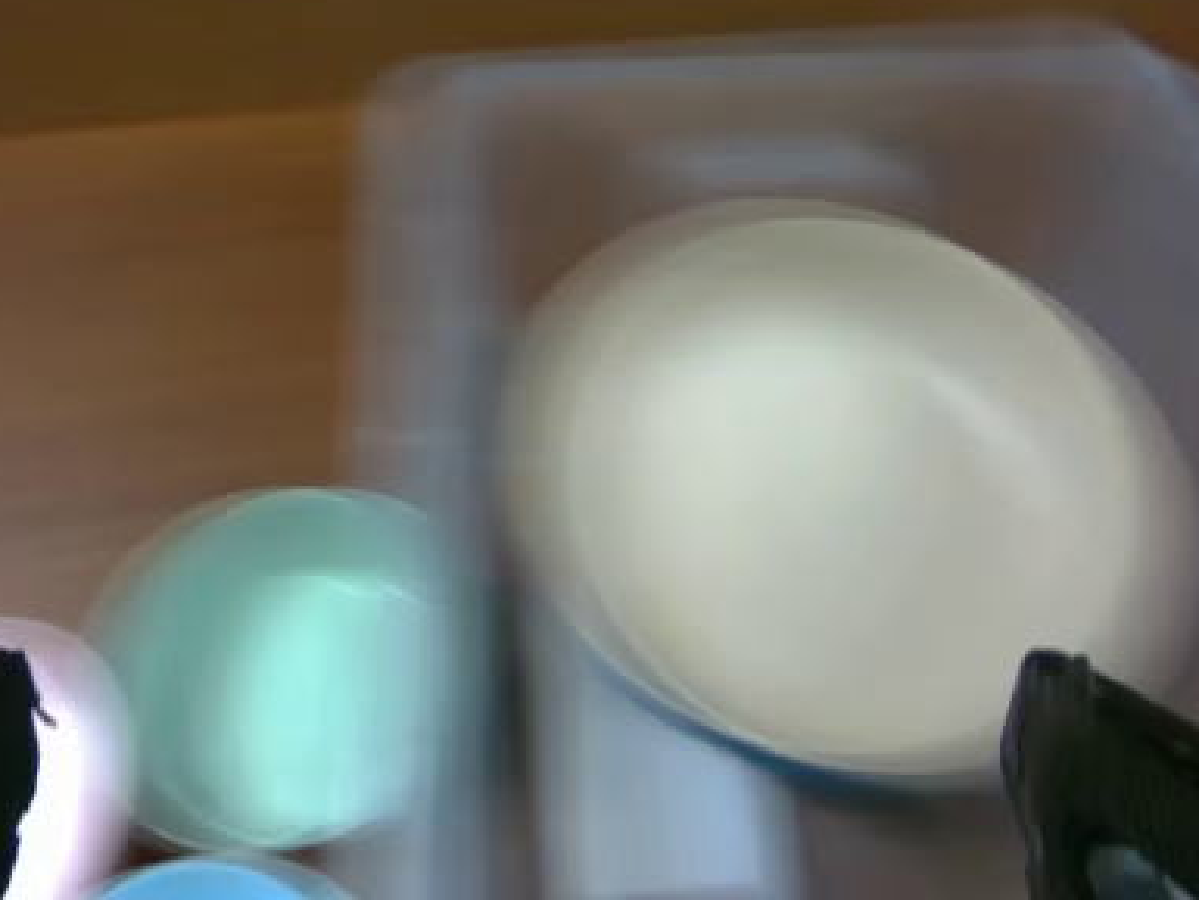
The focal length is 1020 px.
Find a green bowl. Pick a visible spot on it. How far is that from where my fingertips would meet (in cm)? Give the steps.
Where the fingertips would meet: pixel (519, 699), depth ≈ 9.5 cm
Green bowl: pixel (272, 633), depth ≈ 38.3 cm
Forward = object depth - fingertip depth = 38.3 - 9.5 = 28.8 cm
Right of the fingertips ≈ -9.7 cm
Down from the fingertips ≈ 7.7 cm
Straight-line distance = √(forward² + right² + down²) = √(28.8² + (-9.7)² + 7.7²) = 31.3 cm
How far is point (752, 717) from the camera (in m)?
0.33
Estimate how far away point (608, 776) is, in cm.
34.6
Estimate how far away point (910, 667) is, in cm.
33.7
